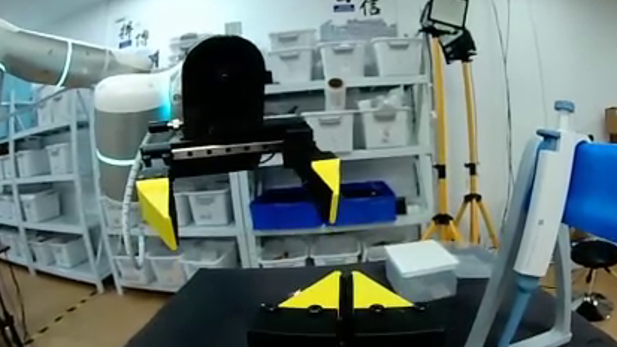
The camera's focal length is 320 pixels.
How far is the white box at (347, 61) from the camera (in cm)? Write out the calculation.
Real span ≈ 24.1 cm
Edges: (323, 61), (363, 61)
Apparent span = 363 − 323 = 40 px
Distance from the camera = focal length × real span / apparent span = 320 × 24.1 / 40 = 192.8 cm
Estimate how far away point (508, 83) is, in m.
2.37
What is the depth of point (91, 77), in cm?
49.2
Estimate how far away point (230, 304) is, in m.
0.51
